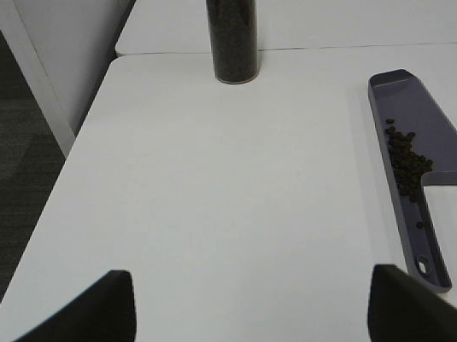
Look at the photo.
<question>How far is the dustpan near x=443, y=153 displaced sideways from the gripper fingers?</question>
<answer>right: 0.233 meters</answer>
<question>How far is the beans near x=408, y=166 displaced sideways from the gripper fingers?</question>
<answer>right: 0.187 meters</answer>
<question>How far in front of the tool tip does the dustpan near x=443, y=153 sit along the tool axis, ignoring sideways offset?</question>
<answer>~0.373 meters</answer>
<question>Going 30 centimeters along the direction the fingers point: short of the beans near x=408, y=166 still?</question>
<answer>yep</answer>
